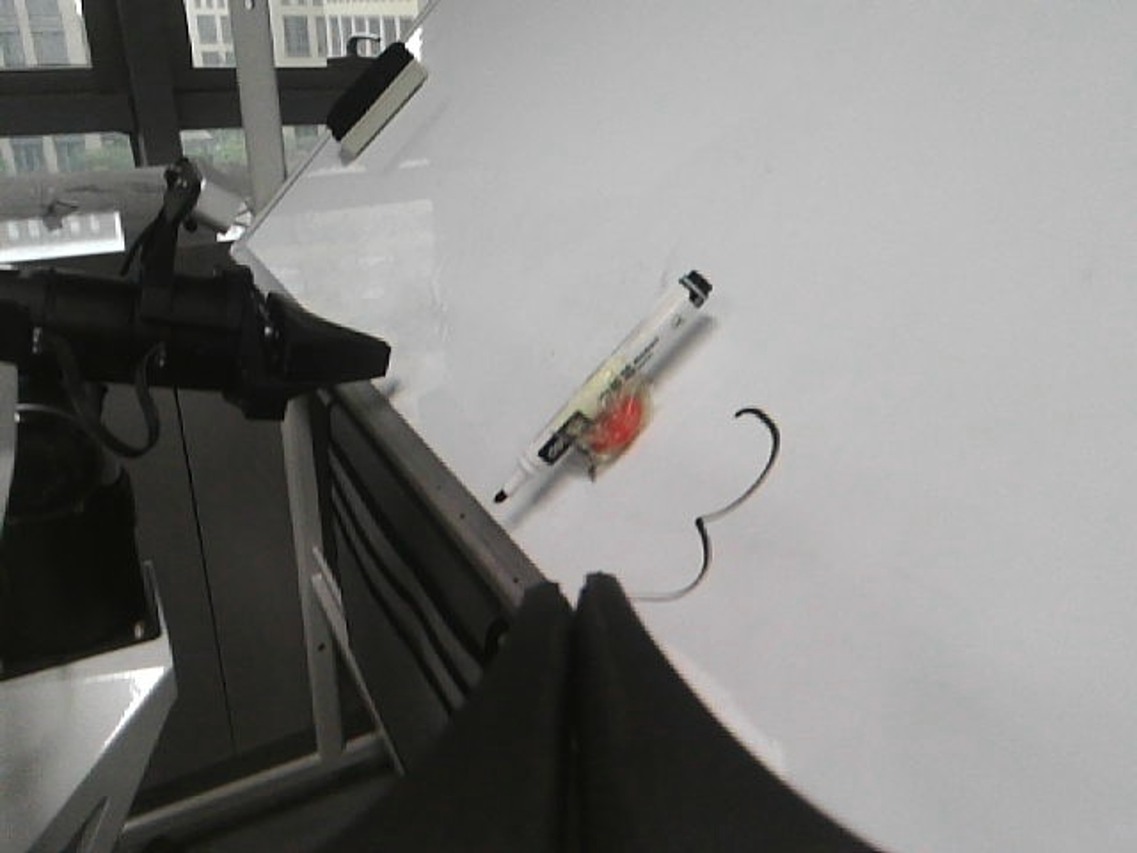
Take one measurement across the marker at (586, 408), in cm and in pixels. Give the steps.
Actual size ≈ 13.7 cm
Opposite edges: (502, 501), (704, 279)
Apparent size = √((704 - 502)² + (501 - 279)²) = 300 px
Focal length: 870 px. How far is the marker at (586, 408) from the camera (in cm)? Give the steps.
Distance = focal length × actual size / apparent size = 870 × 13.7 / 300 = 39.7 cm
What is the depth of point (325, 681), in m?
1.252
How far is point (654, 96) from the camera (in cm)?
53.6
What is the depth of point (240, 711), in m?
1.259
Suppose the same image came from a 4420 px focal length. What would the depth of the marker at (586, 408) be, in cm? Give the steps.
Distance = focal length × actual size / apparent size = 4420 × 13.7 / 300 = 201.8 cm
